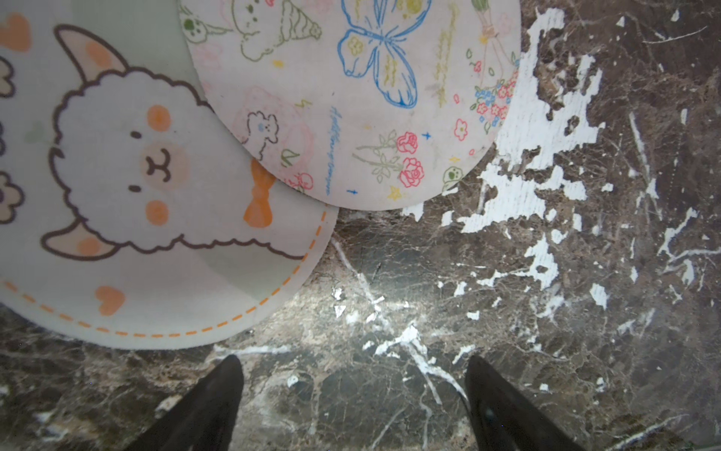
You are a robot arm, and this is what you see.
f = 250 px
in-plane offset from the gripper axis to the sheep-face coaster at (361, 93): 0.4 cm to the right, 8.6 cm up
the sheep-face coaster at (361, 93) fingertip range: 12.2 cm
